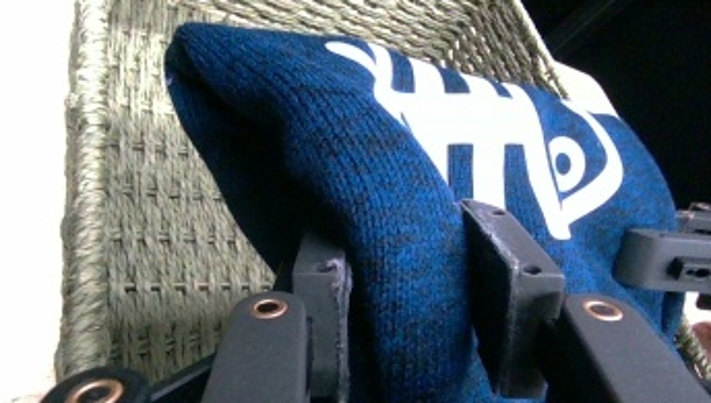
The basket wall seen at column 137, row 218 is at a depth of 21.8 centimeters.
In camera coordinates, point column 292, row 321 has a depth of 6.7 centimeters.
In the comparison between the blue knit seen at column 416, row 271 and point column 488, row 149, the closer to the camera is the blue knit seen at column 416, row 271.
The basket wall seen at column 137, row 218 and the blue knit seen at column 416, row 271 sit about 17.8 centimeters from each other.
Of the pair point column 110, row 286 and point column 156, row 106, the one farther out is point column 156, row 106.
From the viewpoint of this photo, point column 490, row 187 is 14.4 centimeters away.
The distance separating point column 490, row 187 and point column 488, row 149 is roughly 1.3 centimeters.
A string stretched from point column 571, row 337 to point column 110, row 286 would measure 19.4 centimeters.
